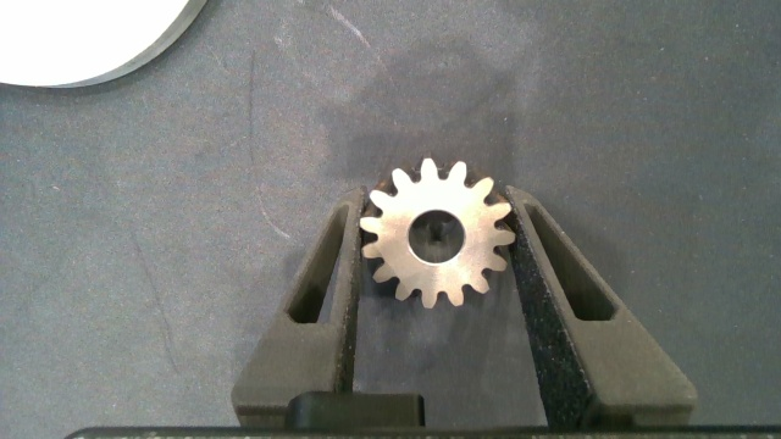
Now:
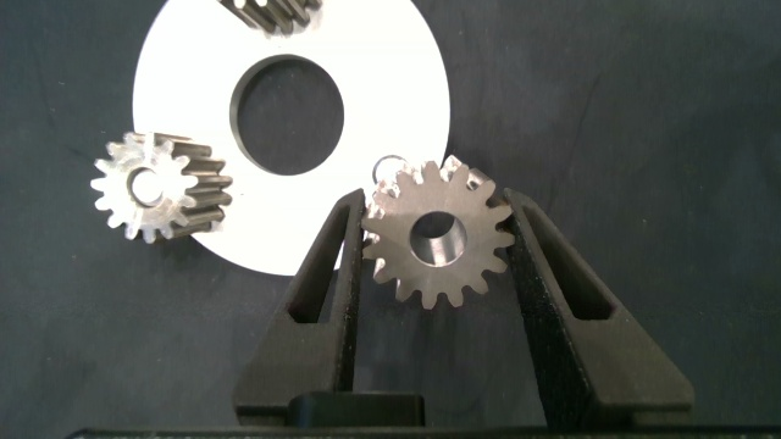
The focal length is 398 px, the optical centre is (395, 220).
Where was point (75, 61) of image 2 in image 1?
out of view
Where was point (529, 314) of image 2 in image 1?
on the gripper
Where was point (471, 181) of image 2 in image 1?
moved
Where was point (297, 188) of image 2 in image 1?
out of view
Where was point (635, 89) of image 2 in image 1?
out of view
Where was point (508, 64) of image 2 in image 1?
out of view
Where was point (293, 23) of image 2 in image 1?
out of view
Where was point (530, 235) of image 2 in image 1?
on the gripper
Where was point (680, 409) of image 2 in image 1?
on the gripper
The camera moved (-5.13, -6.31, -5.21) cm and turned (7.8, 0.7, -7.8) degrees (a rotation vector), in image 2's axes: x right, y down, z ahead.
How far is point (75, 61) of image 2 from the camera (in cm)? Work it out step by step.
Match in image 1: out of view, so can't triangulate
Depth by eye ≈ 18.2 cm
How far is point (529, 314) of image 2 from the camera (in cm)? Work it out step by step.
Match in image 1: it moves with the camera, so can't triangulate
Depth by eye ≈ 9.6 cm
